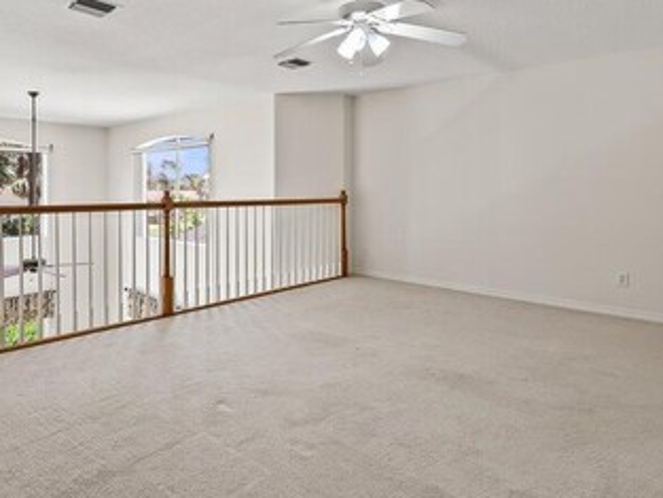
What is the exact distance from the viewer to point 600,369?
333cm

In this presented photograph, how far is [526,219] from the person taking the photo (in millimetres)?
5097

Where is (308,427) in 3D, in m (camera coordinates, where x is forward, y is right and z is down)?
(2.40, -0.12, 0.75)

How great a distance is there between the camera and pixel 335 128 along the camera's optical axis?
6220mm

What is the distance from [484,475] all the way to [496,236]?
3493 mm

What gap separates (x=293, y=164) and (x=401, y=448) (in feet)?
14.3

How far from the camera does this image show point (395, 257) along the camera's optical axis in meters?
6.10

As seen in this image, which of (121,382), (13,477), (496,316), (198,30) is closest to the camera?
(13,477)

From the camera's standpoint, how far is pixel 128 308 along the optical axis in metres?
8.61

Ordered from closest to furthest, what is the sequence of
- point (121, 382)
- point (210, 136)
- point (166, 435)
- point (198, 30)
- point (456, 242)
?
point (166, 435), point (121, 382), point (198, 30), point (456, 242), point (210, 136)

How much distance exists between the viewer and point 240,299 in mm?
4702

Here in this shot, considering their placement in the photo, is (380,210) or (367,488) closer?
(367,488)

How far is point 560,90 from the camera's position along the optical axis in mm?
4776

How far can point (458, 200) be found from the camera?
18.2 ft

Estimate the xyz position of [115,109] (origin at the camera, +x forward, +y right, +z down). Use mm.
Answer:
(6791, -2974, -1920)

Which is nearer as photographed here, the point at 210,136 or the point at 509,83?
the point at 509,83

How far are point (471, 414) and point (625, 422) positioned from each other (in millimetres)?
656

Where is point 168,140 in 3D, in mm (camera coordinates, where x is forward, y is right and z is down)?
(7575, -2468, -1633)

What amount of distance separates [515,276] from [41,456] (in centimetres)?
429

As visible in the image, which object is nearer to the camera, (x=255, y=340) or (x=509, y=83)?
(x=255, y=340)

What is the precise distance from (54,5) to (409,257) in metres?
4.24

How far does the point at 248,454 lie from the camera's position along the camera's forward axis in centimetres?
213

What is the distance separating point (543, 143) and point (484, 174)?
24.2 inches
